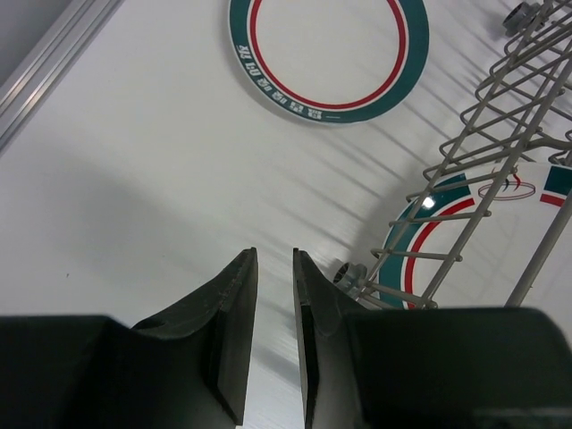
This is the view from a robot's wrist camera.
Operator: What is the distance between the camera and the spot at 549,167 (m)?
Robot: Approx. 0.277 metres
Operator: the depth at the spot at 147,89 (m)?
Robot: Approx. 0.322 metres
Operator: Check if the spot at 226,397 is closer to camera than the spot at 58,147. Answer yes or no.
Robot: Yes
